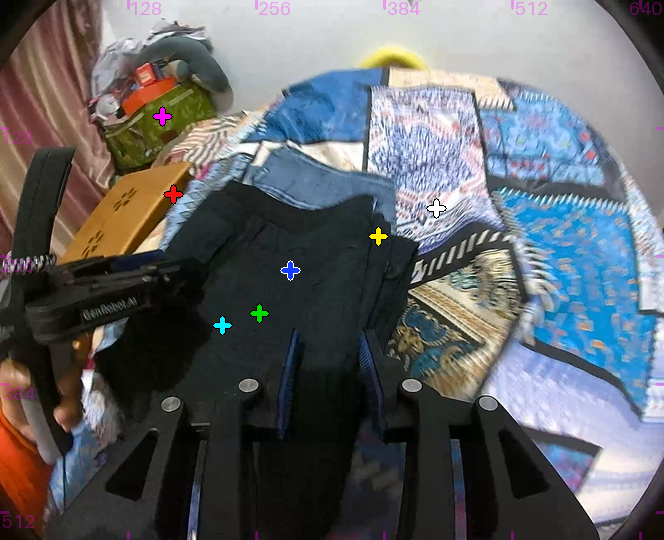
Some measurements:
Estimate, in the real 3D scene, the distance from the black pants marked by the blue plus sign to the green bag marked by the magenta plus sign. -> about 127.7 cm
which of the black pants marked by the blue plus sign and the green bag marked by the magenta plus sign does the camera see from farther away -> the green bag
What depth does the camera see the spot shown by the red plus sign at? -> about 45.5 cm
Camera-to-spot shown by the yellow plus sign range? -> about 18.3 cm
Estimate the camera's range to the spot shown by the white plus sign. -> about 23.8 cm
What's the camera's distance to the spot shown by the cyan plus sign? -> about 15.1 cm
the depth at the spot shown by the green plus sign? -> about 14.9 cm
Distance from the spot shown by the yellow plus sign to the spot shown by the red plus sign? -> about 47.2 cm
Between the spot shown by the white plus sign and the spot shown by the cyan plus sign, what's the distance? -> about 22.2 cm
